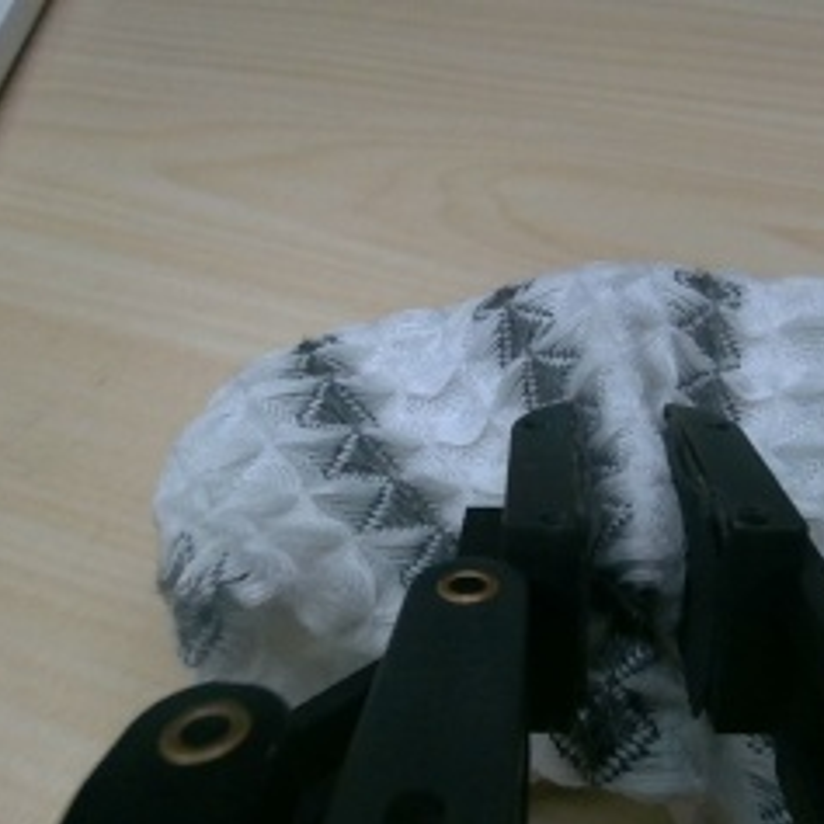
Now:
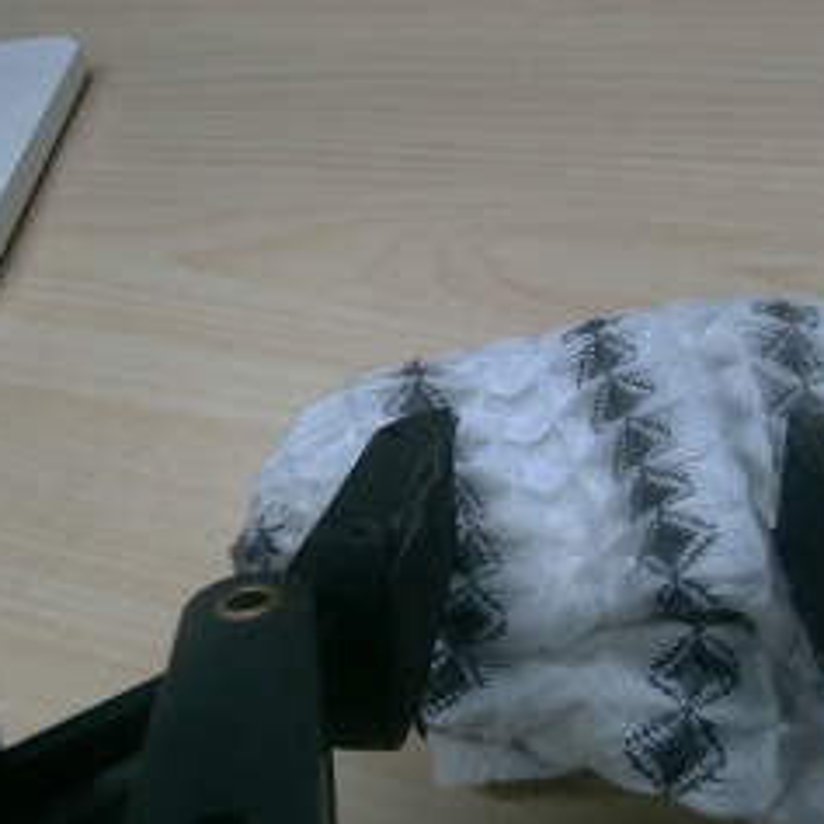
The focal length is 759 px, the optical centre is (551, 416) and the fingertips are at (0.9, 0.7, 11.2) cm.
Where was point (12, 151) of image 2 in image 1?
out of view
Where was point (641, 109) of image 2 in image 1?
[673, 44]
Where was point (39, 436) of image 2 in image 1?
out of view
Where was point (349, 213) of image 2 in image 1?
[349, 135]
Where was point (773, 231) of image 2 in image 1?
[808, 189]
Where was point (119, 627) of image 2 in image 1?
[75, 572]
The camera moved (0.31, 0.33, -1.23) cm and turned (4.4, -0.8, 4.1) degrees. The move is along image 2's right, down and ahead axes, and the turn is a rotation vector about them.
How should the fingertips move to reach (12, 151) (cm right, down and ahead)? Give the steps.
Match in image 1: out of view, so can't triangulate
Depth ≈ 24.2 cm
Right of the camera ≈ -17.4 cm
Down from the camera ≈ -8.6 cm
Offset = (right, down, depth) - fingertips = (-17.4, -8.6, 24.2) - (0.9, 0.7, 11.2) = (-18.3, -9.3, 13.0) cm
If I closed now, would that point be between the fingertips? no
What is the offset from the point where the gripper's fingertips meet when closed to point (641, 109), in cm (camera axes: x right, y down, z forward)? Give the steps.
Match in image 1: (673, 44)
Lens distortion: small
Corrected for the turn = (673, 44) rotated by (-4.4, 0.8, -4.1) degrees = (656, 105)
Disparity in x = 656 - 641 = 15 px
Pixels from centre = 656 - 551 = 105 px
Depth = (focal length * move right - pixels from centre * move ahead) / disparity = (759 * 0.31 - 105 * (-1.23)) / 15 = (235.29 - (-129.15)) / 15 = 364.44 / 15 = 24.3 cm
Right of the camera = (x - centre x) * depth / focal length = (641 - 551) * 24.3 / 759 = 2.9 cm
Down from the camera = (y - centre y) * depth / focal length = (109 - 416) * 24.3 / 759 = -9.8 cm
Offset = (right, down, depth) - fingertips = (2.9, -9.8, 24.3) - (0.9, 0.7, 11.2) = (2.0, -10.5, 13.1) cm
If I closed now, would that point be between the fingertips? no
